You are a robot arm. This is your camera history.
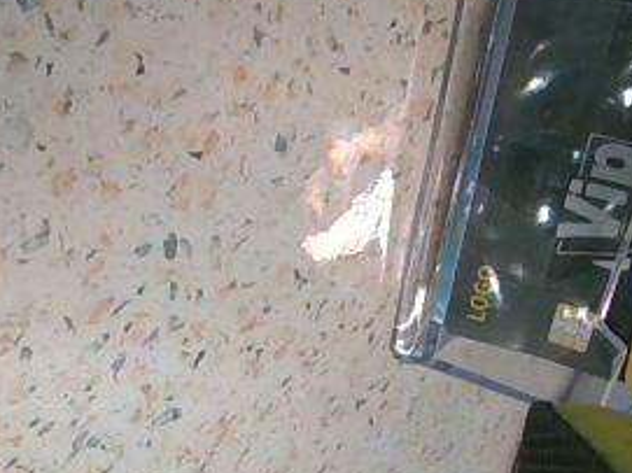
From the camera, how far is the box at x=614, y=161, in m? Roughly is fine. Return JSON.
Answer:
{"estimate_m": 0.18}
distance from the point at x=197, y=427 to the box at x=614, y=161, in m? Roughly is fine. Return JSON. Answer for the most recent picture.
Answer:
{"estimate_m": 0.10}
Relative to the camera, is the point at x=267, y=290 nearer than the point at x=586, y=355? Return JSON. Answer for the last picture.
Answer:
{"estimate": true}
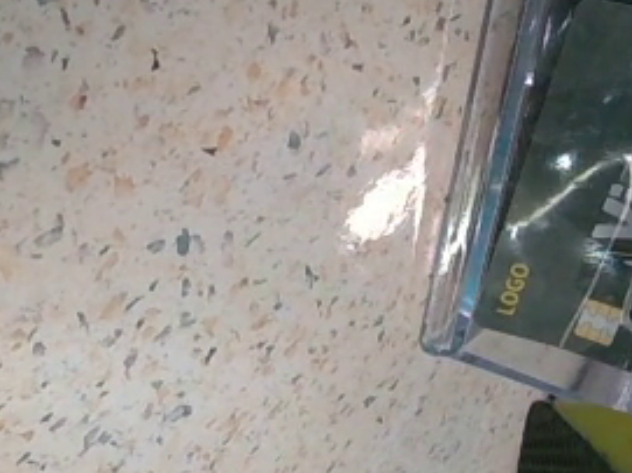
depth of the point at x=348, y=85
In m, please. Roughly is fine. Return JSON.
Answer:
{"estimate_m": 0.16}
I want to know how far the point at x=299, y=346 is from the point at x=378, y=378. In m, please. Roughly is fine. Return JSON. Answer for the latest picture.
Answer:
{"estimate_m": 0.04}
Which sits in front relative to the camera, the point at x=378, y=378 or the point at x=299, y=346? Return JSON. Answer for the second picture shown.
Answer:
{"estimate": "point at x=299, y=346"}
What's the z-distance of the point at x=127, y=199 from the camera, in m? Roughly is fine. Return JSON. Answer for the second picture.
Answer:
{"estimate_m": 0.13}
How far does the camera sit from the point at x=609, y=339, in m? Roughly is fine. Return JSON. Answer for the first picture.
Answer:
{"estimate_m": 0.20}
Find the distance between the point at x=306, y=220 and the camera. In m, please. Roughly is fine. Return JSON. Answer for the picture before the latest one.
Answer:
{"estimate_m": 0.17}
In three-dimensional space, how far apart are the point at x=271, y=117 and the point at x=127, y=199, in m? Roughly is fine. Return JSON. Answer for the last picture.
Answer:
{"estimate_m": 0.03}
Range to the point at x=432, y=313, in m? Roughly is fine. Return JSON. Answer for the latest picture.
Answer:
{"estimate_m": 0.23}
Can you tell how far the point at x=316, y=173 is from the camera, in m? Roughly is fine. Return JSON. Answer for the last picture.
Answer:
{"estimate_m": 0.17}
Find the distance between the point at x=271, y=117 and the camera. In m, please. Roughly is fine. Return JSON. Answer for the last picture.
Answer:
{"estimate_m": 0.15}
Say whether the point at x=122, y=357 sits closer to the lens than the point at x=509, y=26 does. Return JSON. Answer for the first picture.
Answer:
{"estimate": true}
